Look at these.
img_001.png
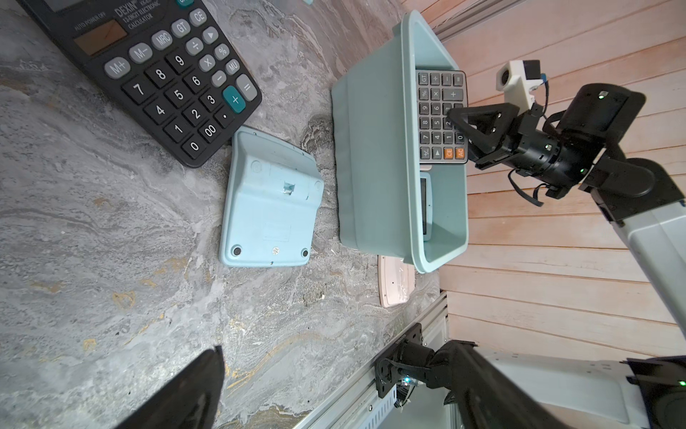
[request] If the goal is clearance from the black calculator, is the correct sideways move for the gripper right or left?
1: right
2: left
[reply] 1
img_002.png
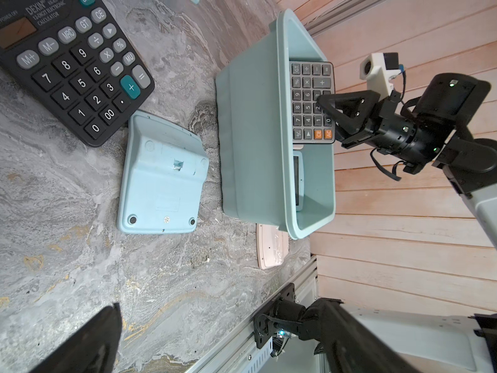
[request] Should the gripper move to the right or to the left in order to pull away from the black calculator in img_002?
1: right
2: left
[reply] 1
